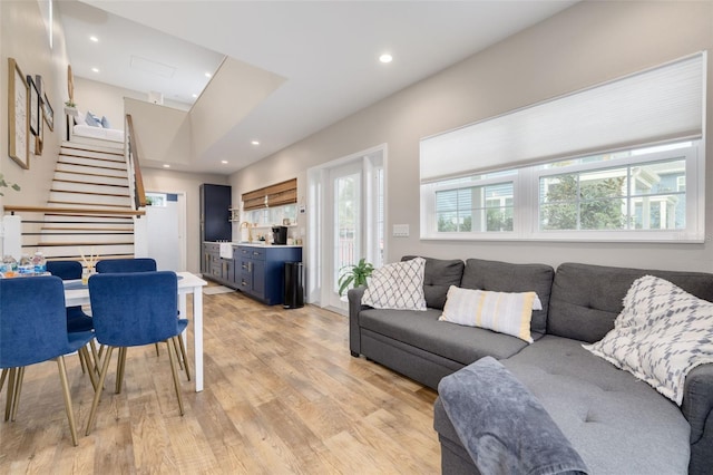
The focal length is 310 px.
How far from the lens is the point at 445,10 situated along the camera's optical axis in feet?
6.89

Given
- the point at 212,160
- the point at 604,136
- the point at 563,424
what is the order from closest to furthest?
the point at 563,424 → the point at 604,136 → the point at 212,160

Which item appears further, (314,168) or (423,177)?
(314,168)

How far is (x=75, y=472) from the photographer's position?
4.62ft

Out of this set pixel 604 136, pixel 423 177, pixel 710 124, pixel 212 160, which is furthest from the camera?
pixel 212 160

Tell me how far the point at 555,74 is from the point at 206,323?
13.9 feet

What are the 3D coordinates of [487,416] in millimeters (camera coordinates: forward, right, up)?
(986, 421, -575)

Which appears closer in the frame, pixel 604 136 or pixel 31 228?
pixel 604 136

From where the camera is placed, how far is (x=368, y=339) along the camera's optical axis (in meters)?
2.58

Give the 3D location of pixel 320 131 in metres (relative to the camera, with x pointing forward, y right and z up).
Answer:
(4.46, -0.53, 1.55)

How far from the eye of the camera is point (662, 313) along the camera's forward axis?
1.46 meters

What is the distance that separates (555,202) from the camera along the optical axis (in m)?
2.27

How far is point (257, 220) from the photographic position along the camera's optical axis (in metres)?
6.70

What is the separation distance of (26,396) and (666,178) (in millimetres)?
4332

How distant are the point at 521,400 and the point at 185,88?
903cm

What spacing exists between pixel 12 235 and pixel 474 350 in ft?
11.1

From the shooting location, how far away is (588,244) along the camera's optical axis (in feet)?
6.75

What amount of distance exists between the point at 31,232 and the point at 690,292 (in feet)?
17.8

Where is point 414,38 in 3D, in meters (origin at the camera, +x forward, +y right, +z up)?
(2.39, 0.46, 1.55)

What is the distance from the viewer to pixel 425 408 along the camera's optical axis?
1.94 metres

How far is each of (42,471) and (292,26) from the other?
2931 millimetres

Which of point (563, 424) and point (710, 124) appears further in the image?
point (710, 124)

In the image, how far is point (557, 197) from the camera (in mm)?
2264
